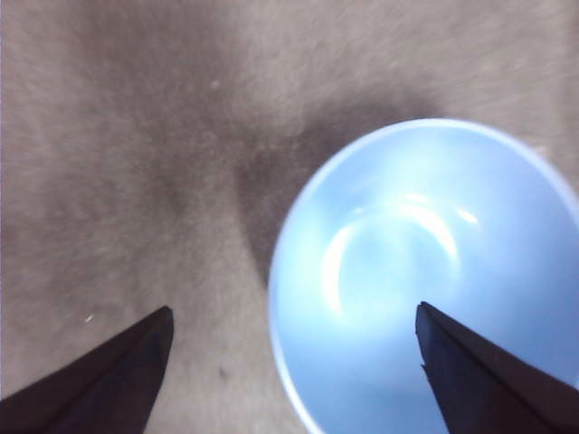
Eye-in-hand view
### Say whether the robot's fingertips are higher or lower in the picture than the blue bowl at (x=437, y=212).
In the picture, the robot's fingertips appear lower than the blue bowl at (x=437, y=212).

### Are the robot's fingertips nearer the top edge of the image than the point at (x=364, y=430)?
Yes.

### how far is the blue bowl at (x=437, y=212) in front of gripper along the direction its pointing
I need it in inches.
3.1 inches along the approach axis.

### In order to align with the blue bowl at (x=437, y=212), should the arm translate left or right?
I'd say right.

